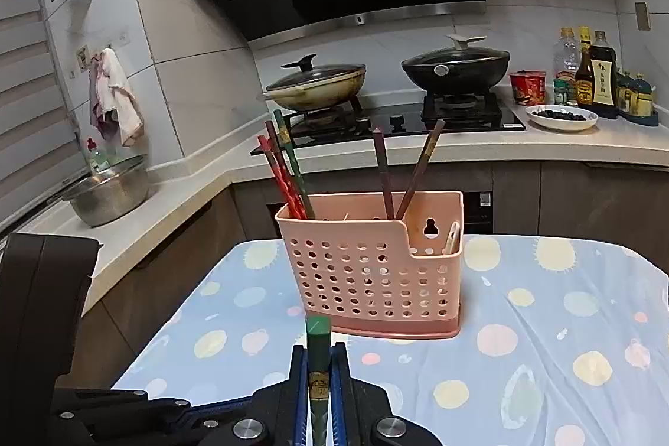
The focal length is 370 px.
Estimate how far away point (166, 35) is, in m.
0.859
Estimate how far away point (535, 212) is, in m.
0.766
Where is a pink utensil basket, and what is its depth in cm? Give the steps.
Pixel: (365, 271)
Opposite edges: (291, 265), (459, 265)
Size in the image = 459 − 291 = 168 px
Physical size ≈ 17.7 cm
Depth = focal length × physical size ÷ size in the image = 370 × 17.7 ÷ 168 = 39.0 cm
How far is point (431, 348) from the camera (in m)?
0.374
